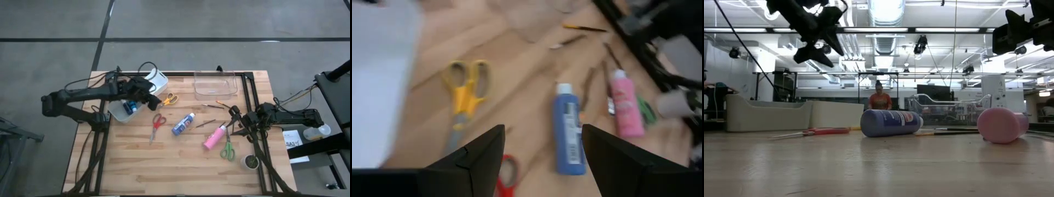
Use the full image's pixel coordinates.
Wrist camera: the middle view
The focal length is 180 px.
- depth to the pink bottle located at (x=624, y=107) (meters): 0.40
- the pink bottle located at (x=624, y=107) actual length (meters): 0.17
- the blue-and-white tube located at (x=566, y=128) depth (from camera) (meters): 0.30
